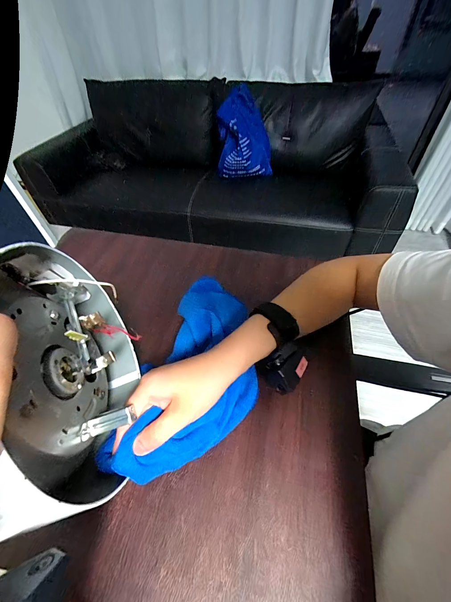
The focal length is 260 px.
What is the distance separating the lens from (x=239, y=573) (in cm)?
22.7

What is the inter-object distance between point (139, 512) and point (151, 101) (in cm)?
158.4

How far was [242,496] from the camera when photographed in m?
0.26

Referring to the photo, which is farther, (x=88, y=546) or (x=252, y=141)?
(x=252, y=141)

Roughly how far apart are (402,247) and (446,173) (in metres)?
0.51

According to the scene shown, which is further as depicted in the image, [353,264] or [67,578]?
[353,264]

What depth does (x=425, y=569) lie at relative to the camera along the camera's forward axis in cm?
19.7

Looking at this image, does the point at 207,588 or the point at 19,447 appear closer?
the point at 19,447

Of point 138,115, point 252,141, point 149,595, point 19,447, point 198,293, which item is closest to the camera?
point 19,447

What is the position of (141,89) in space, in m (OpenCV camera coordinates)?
(-0.409, -1.028, 1.244)

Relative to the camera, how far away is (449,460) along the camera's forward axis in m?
0.19

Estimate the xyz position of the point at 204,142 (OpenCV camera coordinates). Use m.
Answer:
(-0.107, -0.798, 1.290)

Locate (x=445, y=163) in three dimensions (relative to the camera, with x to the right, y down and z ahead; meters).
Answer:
(1.375, -0.855, 1.593)

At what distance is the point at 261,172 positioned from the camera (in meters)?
1.38

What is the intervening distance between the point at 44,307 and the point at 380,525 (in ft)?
1.28

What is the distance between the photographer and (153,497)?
0.861ft

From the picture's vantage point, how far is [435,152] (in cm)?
158.2

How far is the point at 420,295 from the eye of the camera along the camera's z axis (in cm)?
24.9

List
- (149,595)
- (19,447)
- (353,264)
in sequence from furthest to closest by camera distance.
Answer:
(353,264), (149,595), (19,447)

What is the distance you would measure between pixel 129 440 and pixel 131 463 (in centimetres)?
1.8

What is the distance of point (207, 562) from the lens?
0.23m

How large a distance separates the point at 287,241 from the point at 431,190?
3.830 ft

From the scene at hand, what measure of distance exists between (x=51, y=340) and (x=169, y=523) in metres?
0.21
